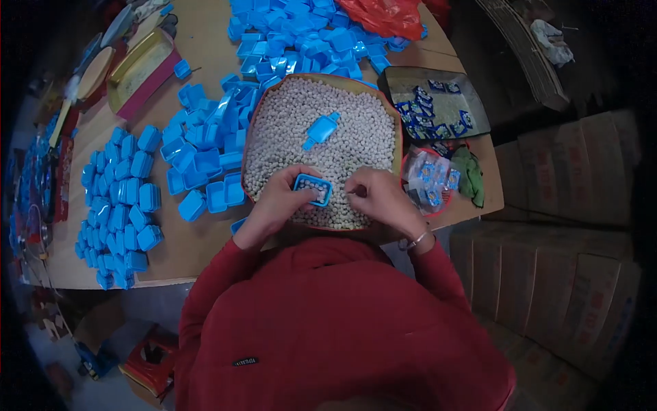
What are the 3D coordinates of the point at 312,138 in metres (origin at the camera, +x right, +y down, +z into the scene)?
(-0.031, -0.146, 0.391)

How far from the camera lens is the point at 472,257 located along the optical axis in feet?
3.40

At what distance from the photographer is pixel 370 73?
0.42m

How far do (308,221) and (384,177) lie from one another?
15.4cm

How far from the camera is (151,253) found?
371mm

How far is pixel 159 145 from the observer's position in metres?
0.37

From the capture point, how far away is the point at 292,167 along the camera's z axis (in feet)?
1.04

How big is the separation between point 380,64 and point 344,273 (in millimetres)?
484

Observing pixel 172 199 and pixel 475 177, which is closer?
pixel 172 199

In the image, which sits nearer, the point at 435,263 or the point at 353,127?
the point at 435,263

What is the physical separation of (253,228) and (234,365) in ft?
0.61

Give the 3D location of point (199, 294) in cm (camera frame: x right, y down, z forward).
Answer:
(-20.4, 13.0, 27.2)

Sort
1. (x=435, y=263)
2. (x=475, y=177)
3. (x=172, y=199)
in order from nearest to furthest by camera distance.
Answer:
(x=435, y=263)
(x=172, y=199)
(x=475, y=177)

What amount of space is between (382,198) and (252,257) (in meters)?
0.21

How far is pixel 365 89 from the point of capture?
39.2 cm

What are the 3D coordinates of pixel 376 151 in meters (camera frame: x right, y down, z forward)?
(0.098, -0.125, 0.403)

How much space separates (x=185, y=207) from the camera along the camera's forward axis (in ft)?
1.12

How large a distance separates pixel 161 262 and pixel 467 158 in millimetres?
785

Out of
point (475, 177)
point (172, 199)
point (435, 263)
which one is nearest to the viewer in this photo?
point (435, 263)

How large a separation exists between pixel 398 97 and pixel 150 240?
2.144 feet

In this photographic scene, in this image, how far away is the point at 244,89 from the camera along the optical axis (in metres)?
0.35

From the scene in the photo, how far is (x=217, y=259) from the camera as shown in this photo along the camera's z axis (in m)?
0.28
